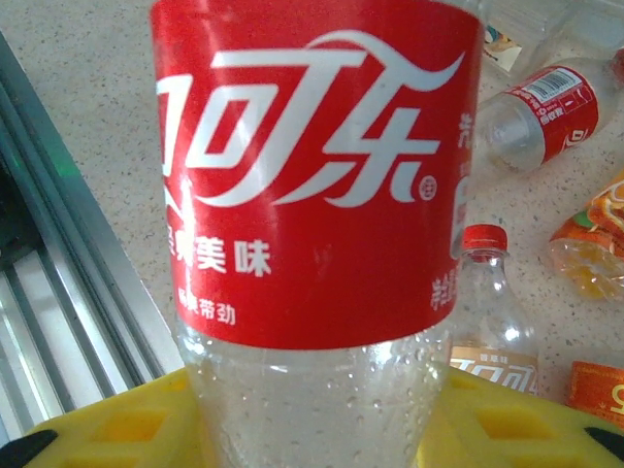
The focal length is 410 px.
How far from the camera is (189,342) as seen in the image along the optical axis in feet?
0.227

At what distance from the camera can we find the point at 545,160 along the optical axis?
28.4 cm

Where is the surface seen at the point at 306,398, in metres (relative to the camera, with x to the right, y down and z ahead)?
(-0.001, 0.026, 0.063)

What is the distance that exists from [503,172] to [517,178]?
0.011m

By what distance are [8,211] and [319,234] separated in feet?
1.257

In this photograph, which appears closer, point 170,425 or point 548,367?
point 170,425

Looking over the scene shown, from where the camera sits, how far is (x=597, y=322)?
279 mm

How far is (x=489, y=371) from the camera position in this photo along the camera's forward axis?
24.0 centimetres

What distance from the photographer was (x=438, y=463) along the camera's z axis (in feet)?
0.248

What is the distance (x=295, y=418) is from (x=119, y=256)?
1.004 ft

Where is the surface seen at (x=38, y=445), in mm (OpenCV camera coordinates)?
(-41, 32, 59)

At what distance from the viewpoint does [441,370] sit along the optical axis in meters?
0.075

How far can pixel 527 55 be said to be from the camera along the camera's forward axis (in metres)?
0.320

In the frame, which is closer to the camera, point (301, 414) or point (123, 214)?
point (301, 414)

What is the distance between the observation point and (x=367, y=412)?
6.5cm

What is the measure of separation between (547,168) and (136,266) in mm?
337

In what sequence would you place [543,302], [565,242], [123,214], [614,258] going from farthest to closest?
1. [123,214]
2. [543,302]
3. [565,242]
4. [614,258]

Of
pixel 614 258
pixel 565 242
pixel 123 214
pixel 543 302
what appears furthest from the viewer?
pixel 123 214

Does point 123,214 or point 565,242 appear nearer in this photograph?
point 565,242

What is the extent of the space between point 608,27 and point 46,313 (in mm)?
508

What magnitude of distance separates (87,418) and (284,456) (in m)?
0.034

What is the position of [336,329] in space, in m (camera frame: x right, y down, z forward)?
(0.004, 0.014, 0.059)

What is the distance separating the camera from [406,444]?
72 mm
